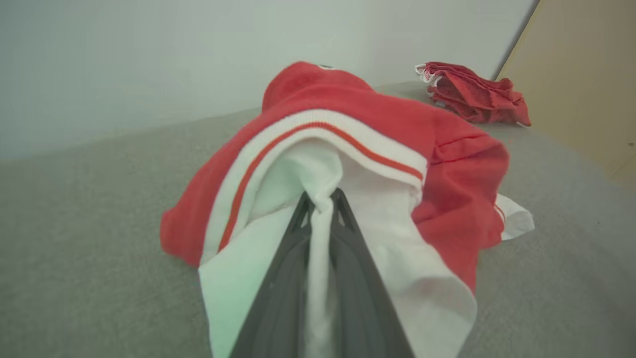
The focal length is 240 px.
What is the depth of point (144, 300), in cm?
12.0
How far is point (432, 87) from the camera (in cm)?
38.0
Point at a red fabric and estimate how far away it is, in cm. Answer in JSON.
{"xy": [484, 101], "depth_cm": 34.0}
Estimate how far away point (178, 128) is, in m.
0.249
